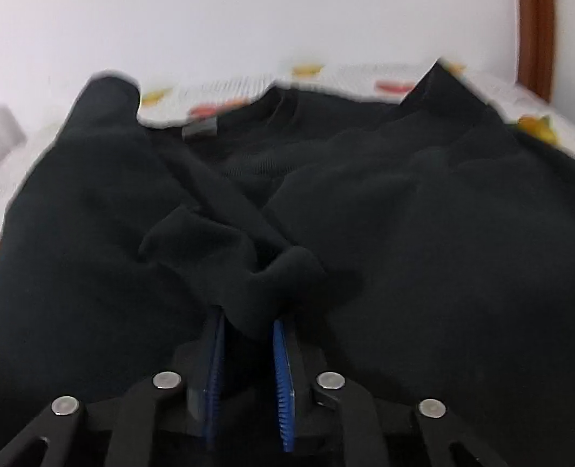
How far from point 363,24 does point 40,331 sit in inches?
21.71

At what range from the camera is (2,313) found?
11.3 centimetres

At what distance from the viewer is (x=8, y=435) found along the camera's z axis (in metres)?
0.07

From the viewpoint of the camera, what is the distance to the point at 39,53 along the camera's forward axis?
41.8 centimetres

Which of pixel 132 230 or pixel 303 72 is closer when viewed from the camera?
pixel 132 230

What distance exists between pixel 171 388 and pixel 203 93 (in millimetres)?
464

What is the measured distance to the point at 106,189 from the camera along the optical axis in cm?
16.0

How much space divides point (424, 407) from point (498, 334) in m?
0.07

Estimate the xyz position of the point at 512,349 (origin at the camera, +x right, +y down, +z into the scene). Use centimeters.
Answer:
(9.6, 4.8, 11.2)

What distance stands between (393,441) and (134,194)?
15.9cm

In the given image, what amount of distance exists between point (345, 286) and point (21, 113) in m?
0.71

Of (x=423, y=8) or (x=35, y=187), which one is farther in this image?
(x=423, y=8)

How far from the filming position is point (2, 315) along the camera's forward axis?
0.370 feet

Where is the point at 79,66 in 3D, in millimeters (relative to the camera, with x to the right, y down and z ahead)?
(-359, -300, 453)

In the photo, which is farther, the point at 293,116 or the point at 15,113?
the point at 15,113

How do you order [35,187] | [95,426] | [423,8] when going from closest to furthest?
[95,426] → [35,187] → [423,8]

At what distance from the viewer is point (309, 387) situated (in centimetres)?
7.9

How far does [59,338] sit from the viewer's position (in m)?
0.11

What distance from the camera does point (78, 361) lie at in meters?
0.11

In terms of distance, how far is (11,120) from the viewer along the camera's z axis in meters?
0.49

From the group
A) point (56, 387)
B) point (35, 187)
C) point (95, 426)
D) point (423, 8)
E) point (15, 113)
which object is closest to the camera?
point (95, 426)

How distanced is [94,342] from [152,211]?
7.1 cm

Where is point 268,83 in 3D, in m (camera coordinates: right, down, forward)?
(-0.023, -0.213, 0.443)
